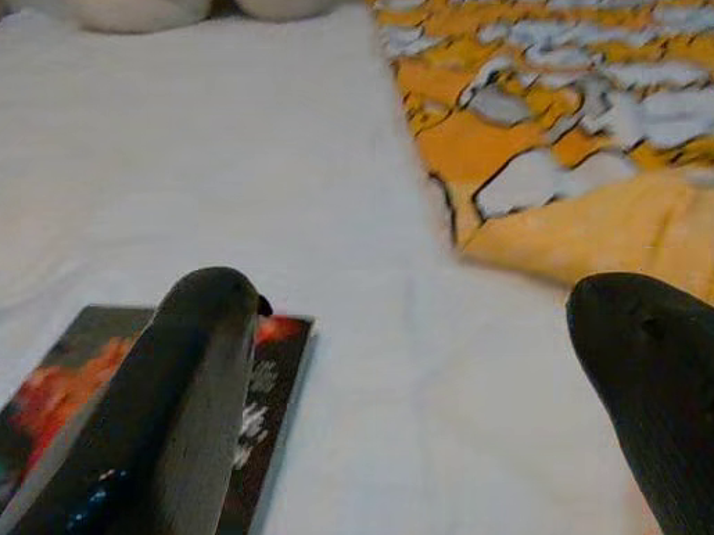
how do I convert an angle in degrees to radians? Multiply the degrees by pi and divide by 180.
Pixel (21, 316): how much farther than the book located at (63, 395)? Measure in centimeters. 6.3 centimeters
Can you tell how far pixel (409, 171) is from the camera? Measure in centimeters. 48.6 centimeters
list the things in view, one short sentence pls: There are two dark gripper fingers, a dark book-like item, a patterned cloth, a white sheet and some pale rounded objects at the top edge.
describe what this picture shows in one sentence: Two dark gripper fingers reach over a white cloth surface, with a dark book-like item with red artwork under the left finger and a folded patterned fabric at the upper right.
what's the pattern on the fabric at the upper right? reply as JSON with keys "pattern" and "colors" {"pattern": "irregular patches with dark outlines", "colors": ["orange-yellow", "white", "gray", "black"]}
How far is the book located at (63, 395) to pixel (601, 147)? Measure in centimeters. 41.5 centimeters
